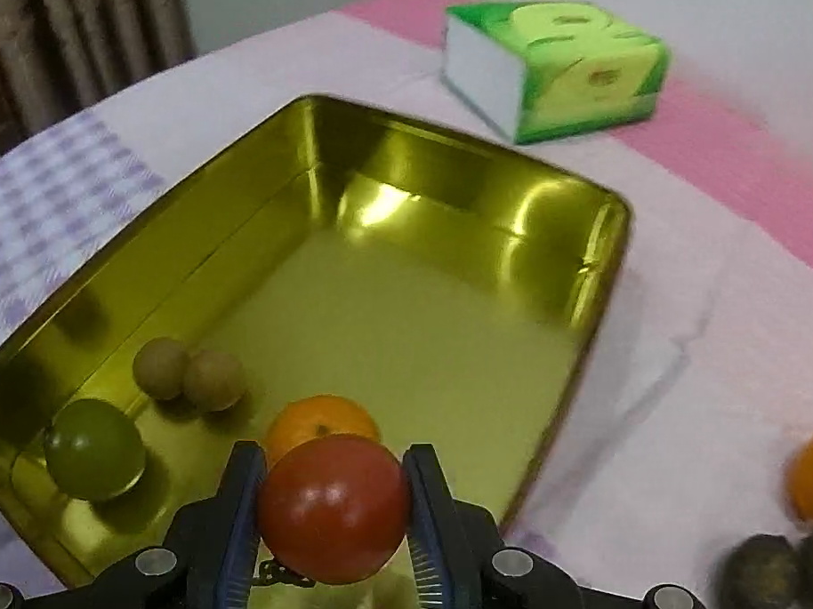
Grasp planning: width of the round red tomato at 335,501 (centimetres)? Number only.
2.8

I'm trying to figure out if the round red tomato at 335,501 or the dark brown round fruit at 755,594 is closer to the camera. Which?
round red tomato

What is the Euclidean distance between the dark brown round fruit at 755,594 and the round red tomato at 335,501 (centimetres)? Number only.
15.6

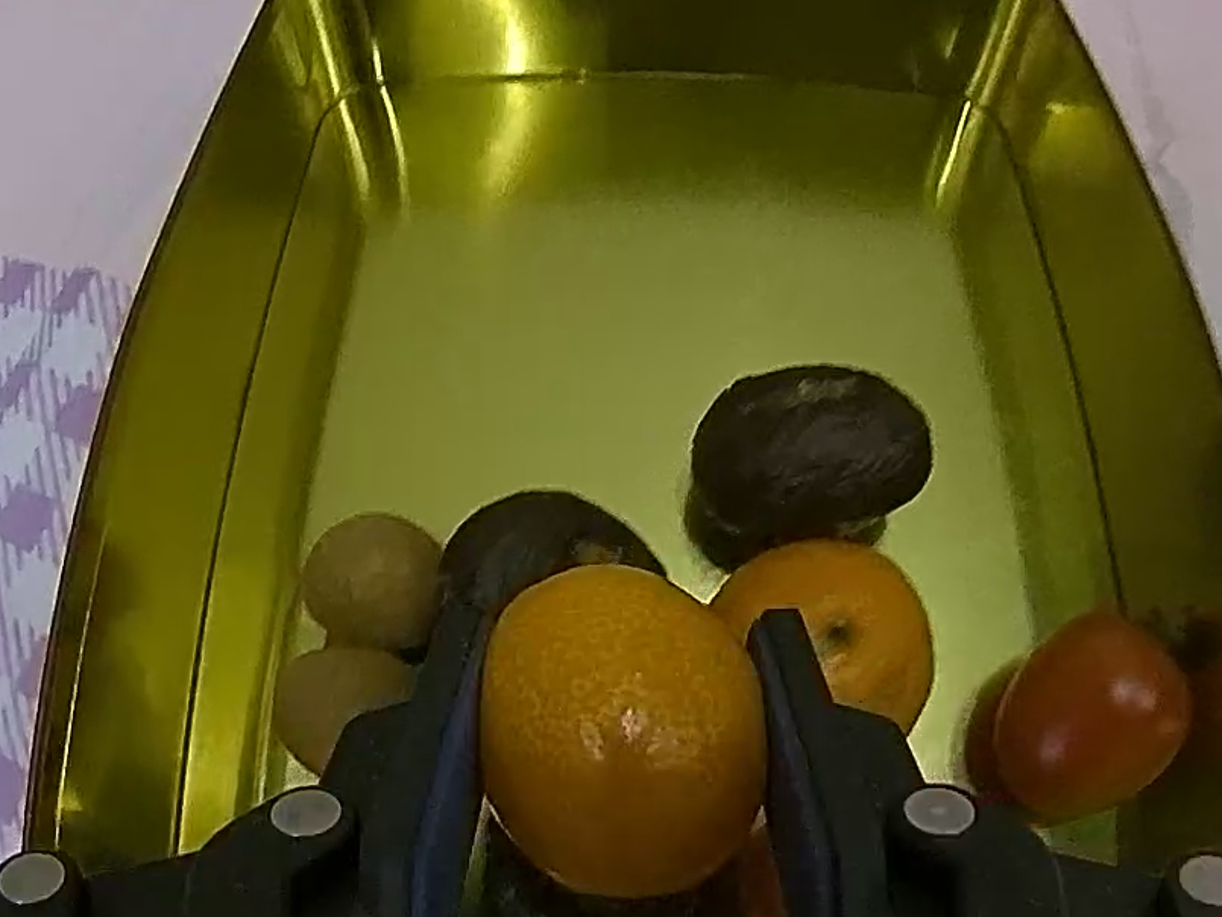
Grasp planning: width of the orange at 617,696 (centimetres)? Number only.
3.0

